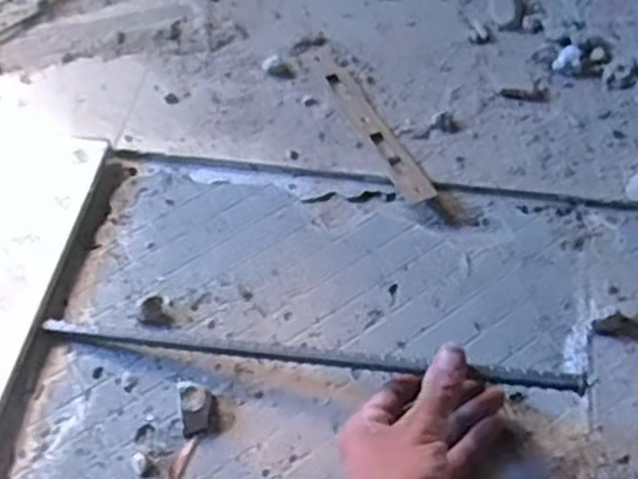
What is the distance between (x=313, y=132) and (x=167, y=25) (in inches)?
7.67

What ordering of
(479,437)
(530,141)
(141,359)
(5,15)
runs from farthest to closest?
(5,15) → (530,141) → (141,359) → (479,437)

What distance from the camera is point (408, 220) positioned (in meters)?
0.640

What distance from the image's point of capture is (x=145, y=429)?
54.9 centimetres

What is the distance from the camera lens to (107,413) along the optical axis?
1.826ft

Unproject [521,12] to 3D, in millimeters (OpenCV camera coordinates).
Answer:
(191, -214, 757)

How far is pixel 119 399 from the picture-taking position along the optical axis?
563 millimetres

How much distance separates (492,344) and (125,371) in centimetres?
26.3

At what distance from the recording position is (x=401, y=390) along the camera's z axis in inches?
20.59

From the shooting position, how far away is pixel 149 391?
0.565m

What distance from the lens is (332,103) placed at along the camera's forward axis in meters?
0.699

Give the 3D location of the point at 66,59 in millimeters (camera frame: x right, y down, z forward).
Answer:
(-235, -167, 749)

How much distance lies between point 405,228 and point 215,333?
0.560 feet

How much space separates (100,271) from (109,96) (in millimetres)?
180

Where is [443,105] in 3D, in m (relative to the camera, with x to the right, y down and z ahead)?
(0.109, -0.116, 0.696)

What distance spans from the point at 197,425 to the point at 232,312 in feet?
0.292

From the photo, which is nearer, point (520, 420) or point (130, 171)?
point (520, 420)

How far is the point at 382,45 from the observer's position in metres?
0.744

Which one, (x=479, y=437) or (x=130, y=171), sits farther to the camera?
(x=130, y=171)

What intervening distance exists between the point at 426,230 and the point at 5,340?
32.3cm

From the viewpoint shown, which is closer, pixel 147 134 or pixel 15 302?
pixel 15 302

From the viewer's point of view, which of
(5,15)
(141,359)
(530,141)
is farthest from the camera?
(5,15)

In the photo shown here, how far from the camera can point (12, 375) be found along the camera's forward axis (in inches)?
22.05
